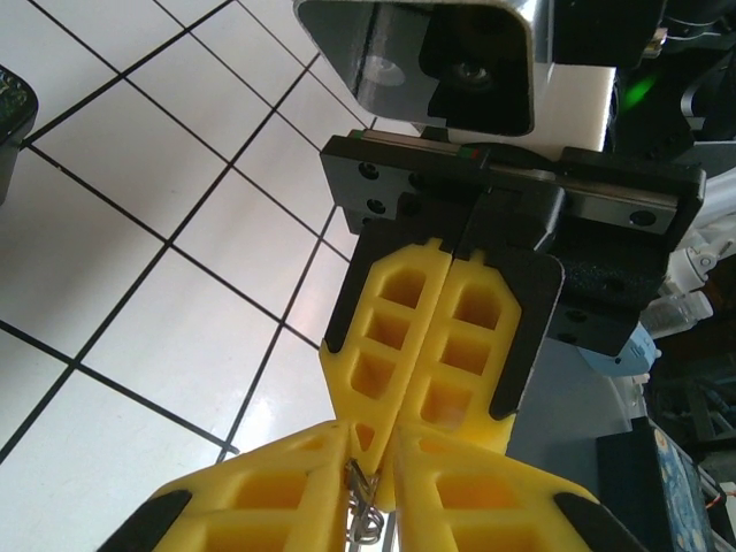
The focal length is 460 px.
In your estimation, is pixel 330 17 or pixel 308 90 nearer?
pixel 330 17

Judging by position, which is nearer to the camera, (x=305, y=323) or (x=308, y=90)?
(x=305, y=323)

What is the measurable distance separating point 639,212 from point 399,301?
0.066 m

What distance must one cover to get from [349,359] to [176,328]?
0.215 m

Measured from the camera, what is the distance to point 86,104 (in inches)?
12.34

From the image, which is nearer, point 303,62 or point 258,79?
point 258,79

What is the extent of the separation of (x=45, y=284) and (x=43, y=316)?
19mm

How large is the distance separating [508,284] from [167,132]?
0.327 metres

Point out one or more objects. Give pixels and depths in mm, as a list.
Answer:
- padlock (365, 508): 102 mm

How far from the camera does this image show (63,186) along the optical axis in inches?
11.05

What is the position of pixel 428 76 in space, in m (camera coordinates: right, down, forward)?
(0.012, -0.040, 0.091)

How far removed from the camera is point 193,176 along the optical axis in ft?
1.148

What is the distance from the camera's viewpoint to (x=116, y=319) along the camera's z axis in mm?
271

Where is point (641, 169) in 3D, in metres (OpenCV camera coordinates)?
(0.071, -0.028, 0.116)

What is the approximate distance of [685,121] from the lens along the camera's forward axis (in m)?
0.182

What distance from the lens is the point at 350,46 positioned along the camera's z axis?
87 millimetres

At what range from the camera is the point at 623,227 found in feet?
0.414

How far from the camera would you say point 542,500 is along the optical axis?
6.2 cm
